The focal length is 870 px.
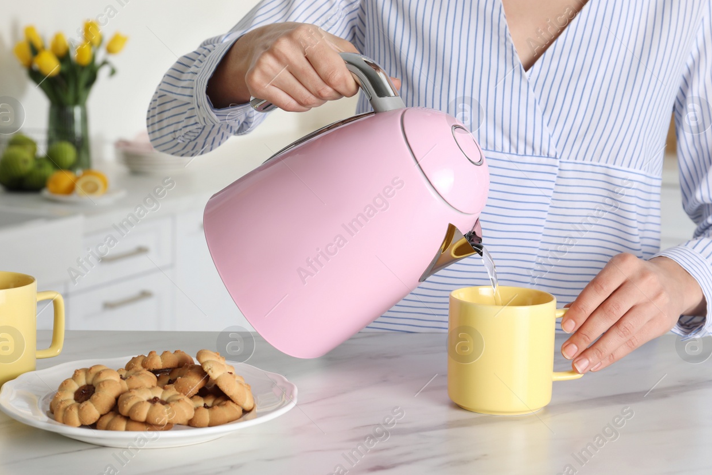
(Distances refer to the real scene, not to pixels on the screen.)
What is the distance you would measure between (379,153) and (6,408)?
1.09 ft

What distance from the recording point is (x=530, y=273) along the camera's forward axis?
42.0 inches

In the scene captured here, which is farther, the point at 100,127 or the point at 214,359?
the point at 100,127

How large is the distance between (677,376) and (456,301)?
26 cm

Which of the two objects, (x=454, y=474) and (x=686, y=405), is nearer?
(x=454, y=474)

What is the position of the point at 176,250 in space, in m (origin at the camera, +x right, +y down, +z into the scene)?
(-0.45, 0.03, 2.20)

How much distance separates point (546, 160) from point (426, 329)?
0.25 metres

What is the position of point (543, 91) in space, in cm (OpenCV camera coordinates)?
(22, -17, 102)

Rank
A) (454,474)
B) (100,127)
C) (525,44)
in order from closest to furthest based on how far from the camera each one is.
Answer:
(454,474)
(525,44)
(100,127)

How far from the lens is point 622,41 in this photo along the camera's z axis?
3.33 feet

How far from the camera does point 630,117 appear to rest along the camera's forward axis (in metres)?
1.03

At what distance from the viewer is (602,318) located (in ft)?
2.53

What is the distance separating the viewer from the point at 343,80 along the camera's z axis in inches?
27.0

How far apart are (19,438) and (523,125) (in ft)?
2.13

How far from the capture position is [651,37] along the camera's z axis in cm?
101

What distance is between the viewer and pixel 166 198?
6.96 ft

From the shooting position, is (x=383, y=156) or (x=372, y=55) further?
(x=372, y=55)

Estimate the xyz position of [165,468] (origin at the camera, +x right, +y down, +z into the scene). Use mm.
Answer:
(-132, 160, 604)

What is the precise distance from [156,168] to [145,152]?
0.05 meters

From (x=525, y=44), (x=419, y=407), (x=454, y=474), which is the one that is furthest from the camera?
(x=525, y=44)

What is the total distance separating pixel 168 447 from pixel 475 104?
1.90ft

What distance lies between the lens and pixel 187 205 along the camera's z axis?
2.18 m

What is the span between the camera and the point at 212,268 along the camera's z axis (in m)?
2.38
